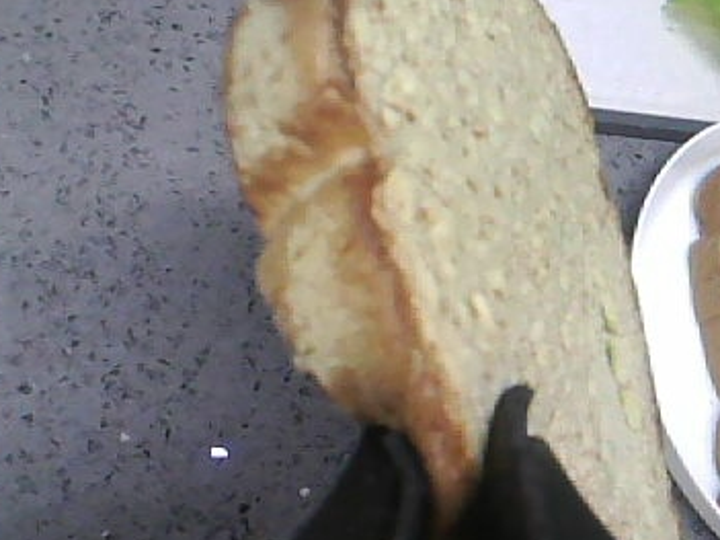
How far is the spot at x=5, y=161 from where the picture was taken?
0.279 m
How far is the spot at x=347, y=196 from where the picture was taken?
0.113 m
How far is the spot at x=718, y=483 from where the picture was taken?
0.297 m
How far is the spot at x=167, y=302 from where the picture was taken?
0.276 m
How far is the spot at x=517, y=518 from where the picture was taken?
0.096 m
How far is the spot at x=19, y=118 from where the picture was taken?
0.285 m
